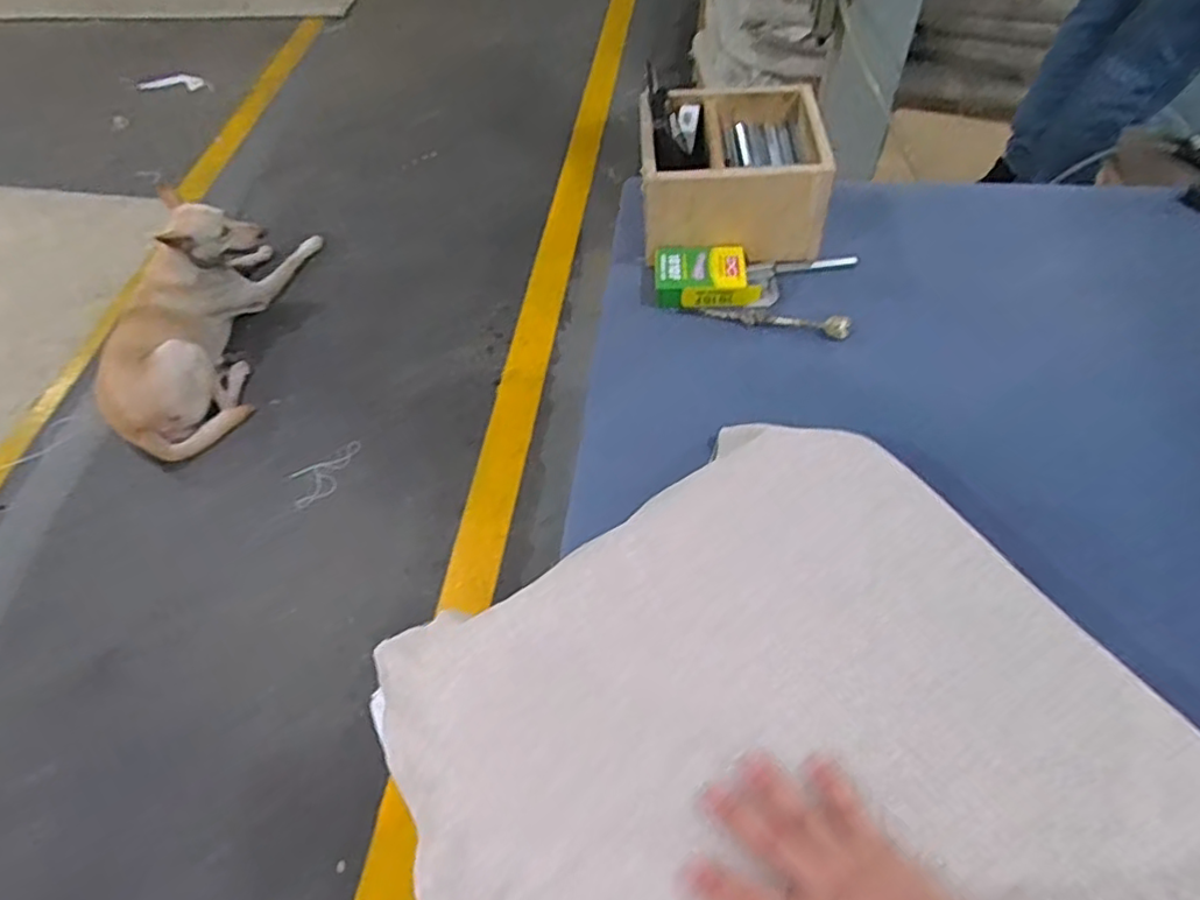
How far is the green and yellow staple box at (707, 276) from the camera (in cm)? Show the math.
Edges: (654, 290), (760, 287)
True size ≈ 13.3 cm
Size in pixels = √((760 - 654)² + (290 - 287)²) = 106 px
Focal length ≈ 700 px
Distance = focal length · true size / size in pixels = 700 · 13.3 / 106 = 87.8 cm
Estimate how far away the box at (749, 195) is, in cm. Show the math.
Edges: (639, 169), (836, 169)
True size ≈ 25.2 cm
Size in pixels = 836 - 639 = 197 px
Distance = focal length · true size / size in pixels = 700 · 25.2 / 197 = 89.5 cm
